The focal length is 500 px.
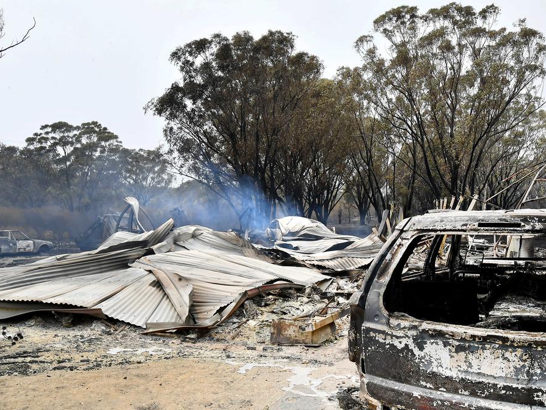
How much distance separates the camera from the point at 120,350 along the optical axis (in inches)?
227

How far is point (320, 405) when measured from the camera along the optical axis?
403 cm

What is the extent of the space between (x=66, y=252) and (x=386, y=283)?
71.8ft

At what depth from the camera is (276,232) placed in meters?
17.4

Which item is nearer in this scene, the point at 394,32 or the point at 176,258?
the point at 176,258

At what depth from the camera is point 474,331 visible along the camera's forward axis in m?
2.61

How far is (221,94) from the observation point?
2643cm

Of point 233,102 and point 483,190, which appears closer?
point 233,102

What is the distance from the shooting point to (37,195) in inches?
1801

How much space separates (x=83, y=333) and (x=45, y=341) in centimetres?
48

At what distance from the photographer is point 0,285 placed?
7.43 m

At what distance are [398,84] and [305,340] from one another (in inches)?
778

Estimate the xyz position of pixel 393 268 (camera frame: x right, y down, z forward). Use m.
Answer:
(0.73, 0.39, 3.03)

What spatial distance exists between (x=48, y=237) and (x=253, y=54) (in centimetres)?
2087

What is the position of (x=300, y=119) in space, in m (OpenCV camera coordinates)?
(1.51, -4.73, 27.69)

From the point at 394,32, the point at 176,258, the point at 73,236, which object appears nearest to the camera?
the point at 176,258

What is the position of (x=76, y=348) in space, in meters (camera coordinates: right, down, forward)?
(-2.26, 1.66, 5.80)

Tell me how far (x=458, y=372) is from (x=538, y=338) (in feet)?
1.42

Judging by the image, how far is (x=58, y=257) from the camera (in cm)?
981

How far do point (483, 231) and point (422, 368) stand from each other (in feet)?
2.76

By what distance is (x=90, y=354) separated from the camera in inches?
220

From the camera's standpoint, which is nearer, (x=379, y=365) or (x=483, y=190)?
(x=379, y=365)

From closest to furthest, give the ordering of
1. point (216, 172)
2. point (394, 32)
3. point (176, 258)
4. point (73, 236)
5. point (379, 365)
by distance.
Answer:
point (379, 365) → point (176, 258) → point (394, 32) → point (216, 172) → point (73, 236)
